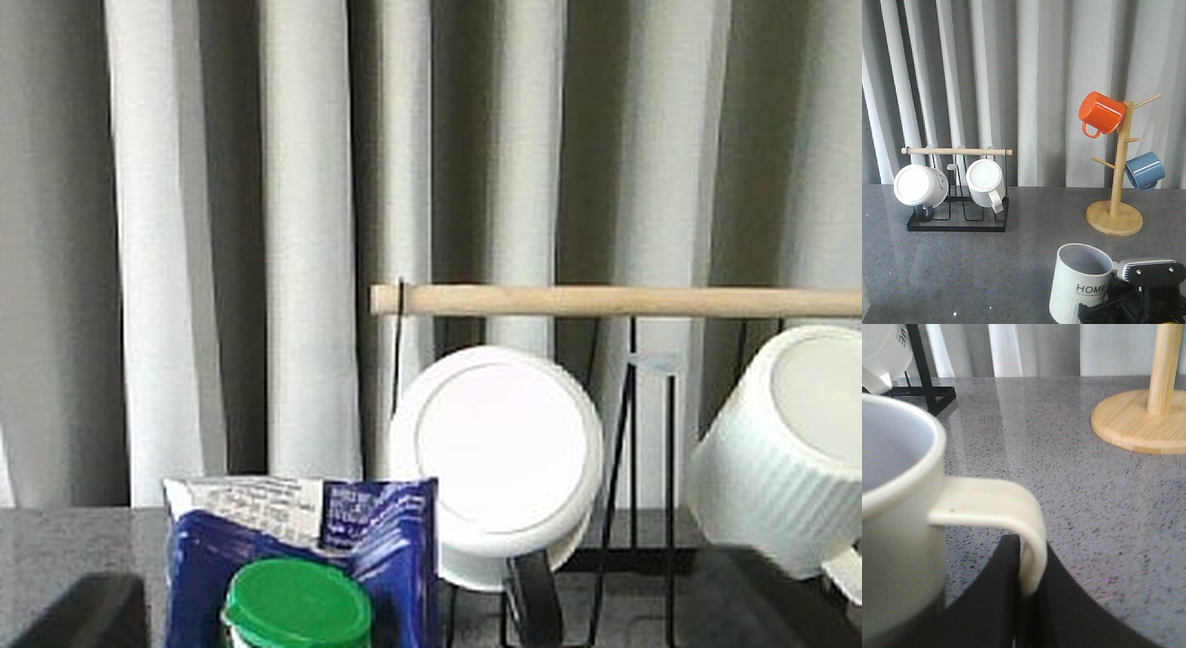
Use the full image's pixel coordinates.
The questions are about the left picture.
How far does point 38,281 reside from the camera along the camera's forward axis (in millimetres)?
699

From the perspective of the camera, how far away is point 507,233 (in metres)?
0.684

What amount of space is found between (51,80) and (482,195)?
24.4 cm

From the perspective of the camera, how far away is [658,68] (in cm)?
65.8

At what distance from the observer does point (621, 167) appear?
686 millimetres

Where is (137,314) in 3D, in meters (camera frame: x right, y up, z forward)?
(-0.163, 0.006, 0.692)

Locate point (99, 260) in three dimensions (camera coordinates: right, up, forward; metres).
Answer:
(-0.191, 0.036, 0.722)

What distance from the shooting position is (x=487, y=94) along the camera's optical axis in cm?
67.6

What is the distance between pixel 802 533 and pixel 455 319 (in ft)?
0.796

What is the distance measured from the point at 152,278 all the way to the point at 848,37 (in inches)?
15.56

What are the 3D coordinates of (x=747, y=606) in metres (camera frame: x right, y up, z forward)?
(0.026, -0.023, 0.100)

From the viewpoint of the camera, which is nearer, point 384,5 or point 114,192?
point 384,5

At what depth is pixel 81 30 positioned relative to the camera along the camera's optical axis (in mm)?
689

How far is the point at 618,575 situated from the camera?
64.5cm

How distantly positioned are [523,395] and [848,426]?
130mm

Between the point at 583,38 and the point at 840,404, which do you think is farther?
the point at 583,38

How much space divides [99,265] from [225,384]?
0.327ft

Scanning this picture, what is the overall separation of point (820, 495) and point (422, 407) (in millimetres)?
163

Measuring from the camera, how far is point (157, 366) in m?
0.699

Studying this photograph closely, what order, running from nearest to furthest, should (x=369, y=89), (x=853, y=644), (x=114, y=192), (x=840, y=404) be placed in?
1. (x=853, y=644)
2. (x=840, y=404)
3. (x=369, y=89)
4. (x=114, y=192)

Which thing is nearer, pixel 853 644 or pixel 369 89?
pixel 853 644

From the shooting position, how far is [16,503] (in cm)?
72.1

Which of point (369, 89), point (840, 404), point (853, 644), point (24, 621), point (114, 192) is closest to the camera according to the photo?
point (853, 644)
